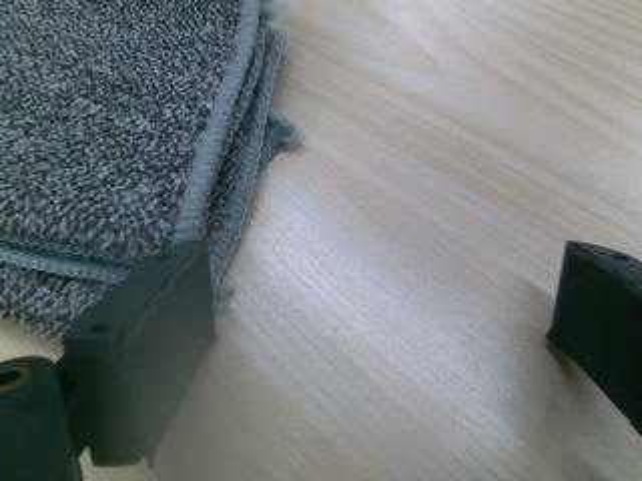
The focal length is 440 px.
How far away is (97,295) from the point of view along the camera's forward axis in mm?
89

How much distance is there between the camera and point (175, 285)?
0.07 m

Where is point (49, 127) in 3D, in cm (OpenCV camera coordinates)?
(-6.4, -2.7, 10.7)

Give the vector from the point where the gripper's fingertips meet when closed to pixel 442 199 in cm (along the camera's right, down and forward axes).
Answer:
(1.8, -1.8, 0.7)

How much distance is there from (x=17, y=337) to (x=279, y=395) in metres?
0.07

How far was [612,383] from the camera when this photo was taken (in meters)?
0.07

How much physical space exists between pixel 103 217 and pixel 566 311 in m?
0.10

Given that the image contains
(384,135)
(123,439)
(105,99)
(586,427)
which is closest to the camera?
(123,439)

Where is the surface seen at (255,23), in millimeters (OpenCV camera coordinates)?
(-18, -59, 119)

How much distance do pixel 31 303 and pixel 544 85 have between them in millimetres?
153

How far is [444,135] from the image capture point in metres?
0.13

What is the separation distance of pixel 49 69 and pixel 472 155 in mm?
117

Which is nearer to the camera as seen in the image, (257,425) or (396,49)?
(257,425)

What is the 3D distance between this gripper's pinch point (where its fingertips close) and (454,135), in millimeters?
49

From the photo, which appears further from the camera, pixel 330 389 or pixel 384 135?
pixel 384 135

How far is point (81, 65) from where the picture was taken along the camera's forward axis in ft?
0.39

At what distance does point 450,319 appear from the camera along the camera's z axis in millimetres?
103

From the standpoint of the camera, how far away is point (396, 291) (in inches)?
4.21

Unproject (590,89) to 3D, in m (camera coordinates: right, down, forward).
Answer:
(0.087, -0.049, 0.135)

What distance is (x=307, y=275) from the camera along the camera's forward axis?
0.11 meters

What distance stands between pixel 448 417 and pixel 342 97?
9.8cm

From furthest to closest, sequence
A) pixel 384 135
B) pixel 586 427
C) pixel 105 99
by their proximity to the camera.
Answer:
pixel 384 135 → pixel 105 99 → pixel 586 427

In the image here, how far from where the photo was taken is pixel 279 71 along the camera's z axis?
0.15 metres

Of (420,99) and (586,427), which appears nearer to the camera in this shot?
(586,427)

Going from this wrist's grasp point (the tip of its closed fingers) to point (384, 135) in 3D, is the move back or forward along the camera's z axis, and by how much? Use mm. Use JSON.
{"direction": "forward", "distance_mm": 18}

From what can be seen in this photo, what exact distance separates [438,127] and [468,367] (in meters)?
0.07

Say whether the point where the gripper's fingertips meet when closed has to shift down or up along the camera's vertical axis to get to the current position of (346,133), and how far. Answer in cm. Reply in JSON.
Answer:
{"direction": "up", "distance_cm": 3.9}
